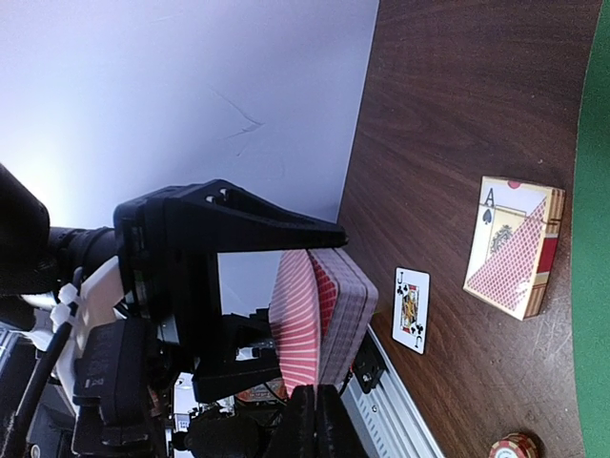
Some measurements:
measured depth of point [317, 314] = 4.5 in
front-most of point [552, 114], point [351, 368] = Point [552, 114]
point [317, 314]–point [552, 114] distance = 8.2 in
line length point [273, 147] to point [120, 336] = 18.6 in
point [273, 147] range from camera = 20.9 in
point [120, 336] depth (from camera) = 3.5 in
